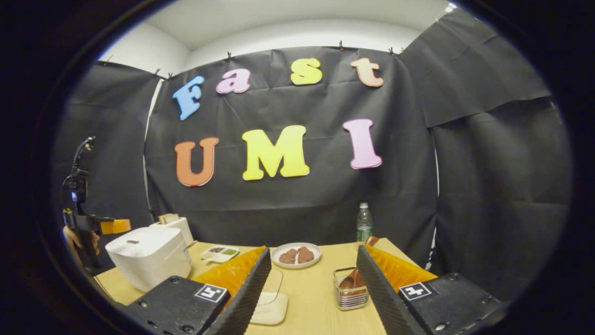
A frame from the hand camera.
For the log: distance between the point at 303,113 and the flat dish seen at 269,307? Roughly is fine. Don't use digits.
ninety-seven centimetres
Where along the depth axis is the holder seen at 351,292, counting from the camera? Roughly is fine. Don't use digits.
twenty-nine centimetres
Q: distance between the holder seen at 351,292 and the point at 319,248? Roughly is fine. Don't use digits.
thirty-five centimetres
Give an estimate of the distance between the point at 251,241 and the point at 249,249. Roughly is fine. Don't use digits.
fourteen centimetres
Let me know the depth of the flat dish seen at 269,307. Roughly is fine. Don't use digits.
twenty-nine centimetres
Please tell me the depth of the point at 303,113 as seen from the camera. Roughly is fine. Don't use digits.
ninety-four centimetres
